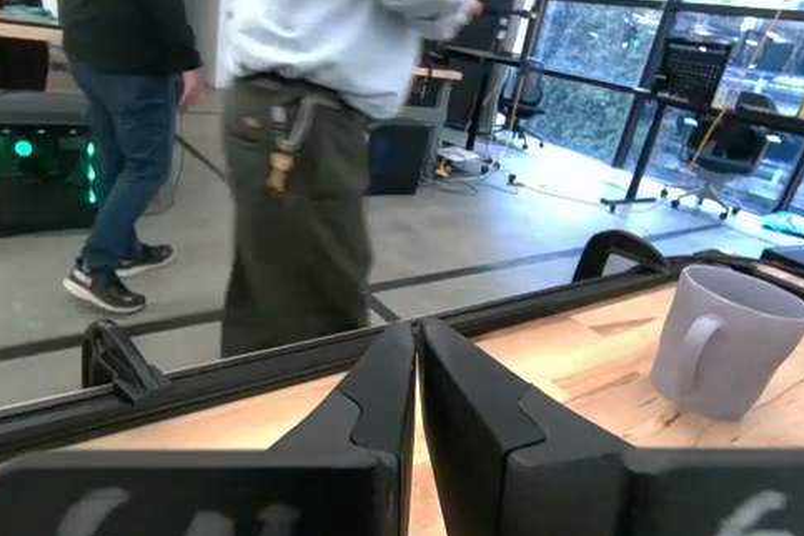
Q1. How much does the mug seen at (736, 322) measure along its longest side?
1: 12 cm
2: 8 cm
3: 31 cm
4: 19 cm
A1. 1

